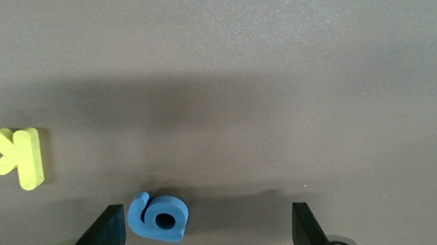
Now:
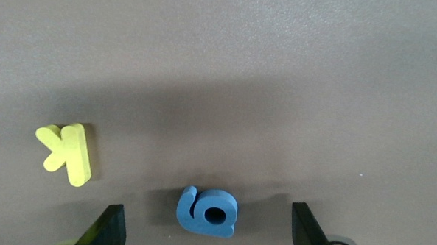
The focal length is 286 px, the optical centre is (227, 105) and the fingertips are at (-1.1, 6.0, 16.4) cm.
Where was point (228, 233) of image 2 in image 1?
[177, 238]
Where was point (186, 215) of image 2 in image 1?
[137, 220]
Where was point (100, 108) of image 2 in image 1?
[56, 112]
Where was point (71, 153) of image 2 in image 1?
[23, 157]
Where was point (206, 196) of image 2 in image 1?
[157, 202]
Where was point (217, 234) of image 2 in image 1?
[167, 238]
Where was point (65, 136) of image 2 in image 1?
[17, 140]
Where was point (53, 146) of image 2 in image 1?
[4, 149]
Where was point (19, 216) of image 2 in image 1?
out of view
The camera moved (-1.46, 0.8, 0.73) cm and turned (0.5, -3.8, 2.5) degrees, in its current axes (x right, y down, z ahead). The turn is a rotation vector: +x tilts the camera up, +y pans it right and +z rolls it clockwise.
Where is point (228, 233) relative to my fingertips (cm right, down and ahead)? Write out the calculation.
Same point in image 1: (177, 238)
Lens distortion: small
Without the rotation = (177, 238) rotated by (-0.5, 3.8, -2.5) degrees = (202, 242)
Disparity in x = 202 - 228 = -26 px
Pixels from centre = 202 - 227 = -25 px
Depth = (focal length * move right - pixels from centre * move ahead) / disparity = (286 * (-1.46) - (-25) * 0.73) / (-26) = (-417.56 - (-18.25)) / (-26) = -399.31 / (-26) = 15.4 cm
Right of the camera = (x - centre x) * depth / focal length = (228 - 227) * 15.4 / 286 = 0.1 cm
Down from the camera = (y - centre y) * depth / focal length = (233 - 105) * 15.4 / 286 = 6.9 cm
From the fingertips = (right, down, depth) - fingertips = (0.1, 6.9, 15.4) - (-1.1, 6.0, 16.4) = (1.2, 0.9, -1.0) cm
Between the fingers? yes
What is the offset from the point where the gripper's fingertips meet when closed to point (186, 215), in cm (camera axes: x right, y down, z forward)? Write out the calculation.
Same point in image 1: (137, 220)
Lens distortion: small
Without the rotation = (137, 220) rotated by (-0.5, 3.8, -2.5) degrees = (162, 224)
Disparity in x = 162 - 186 = -24 px
Pixels from centre = 162 - 227 = -65 px
Depth = (focal length * move right - pixels from centre * move ahead) / disparity = (286 * (-1.46) - (-65) * 0.73) / (-24) = (-417.56 - (-47.45)) / (-24) = -370.11 / (-24) = 15.4 cm
Right of the camera = (x - centre x) * depth / focal length = (186 - 227) * 15.4 / 286 = -2.2 cm
Down from the camera = (y - centre y) * depth / focal length = (215 - 105) * 15.4 / 286 = 5.9 cm
From the fingertips = (right, down, depth) - fingertips = (-2.2, 5.9, 15.4) - (-1.1, 6.0, 16.4) = (-1.1, -0.1, -1.0) cm
Between the fingers? yes
